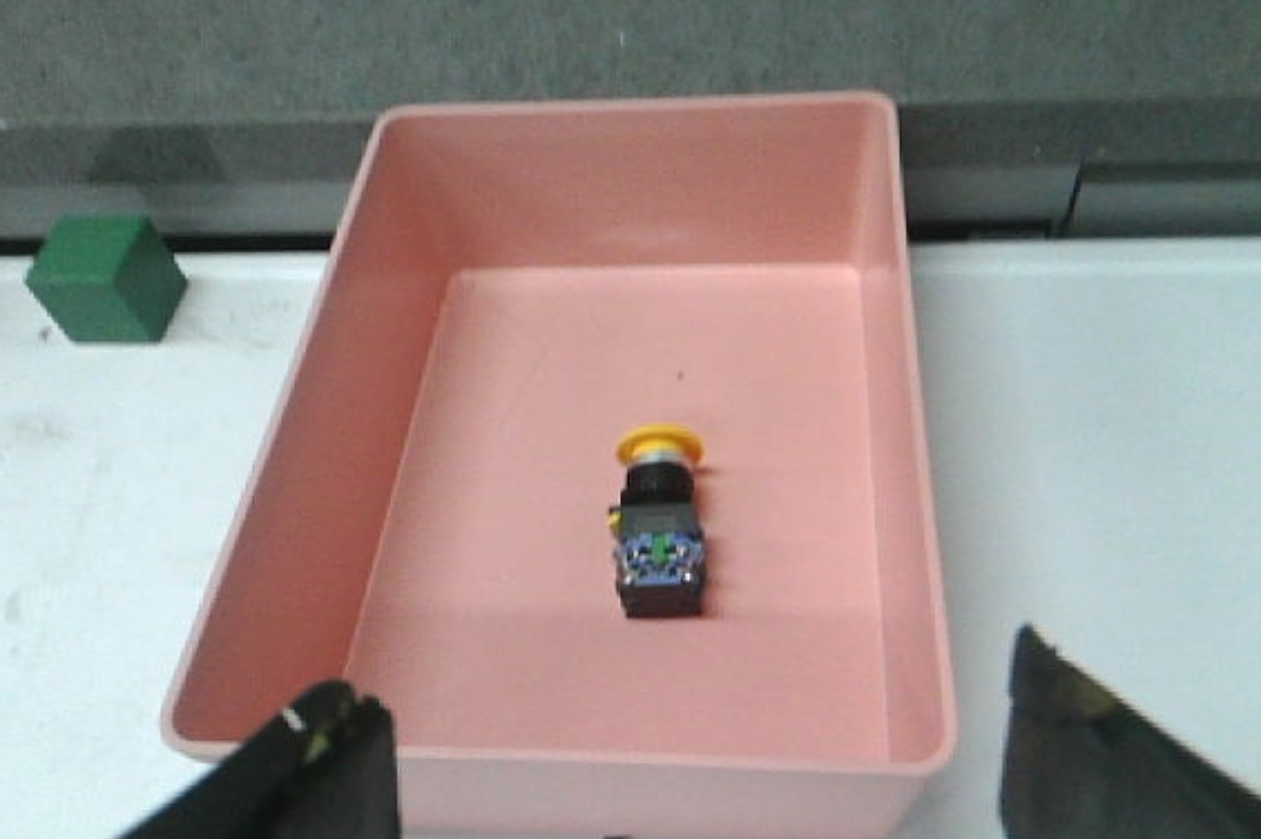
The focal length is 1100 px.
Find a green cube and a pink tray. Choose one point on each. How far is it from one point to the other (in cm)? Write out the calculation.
Green cube: at (103, 277), depth ≈ 54.1 cm
Pink tray: at (565, 791), depth ≈ 34.9 cm
Difference in the image plane ≈ 31.0 cm
Depth difference = 54.1 − 34.9 = 19.2 cm
Straight-line distance = √(difference in the image plane² + depth difference²) = √(31.0² + 19.2²) = 36.5 cm
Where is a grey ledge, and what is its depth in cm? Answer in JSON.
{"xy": [677, 32], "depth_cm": 55.4}
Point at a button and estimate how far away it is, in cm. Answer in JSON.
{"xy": [657, 525], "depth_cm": 44.5}
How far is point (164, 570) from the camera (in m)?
0.494
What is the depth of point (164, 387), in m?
0.561
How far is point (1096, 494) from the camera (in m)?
0.478
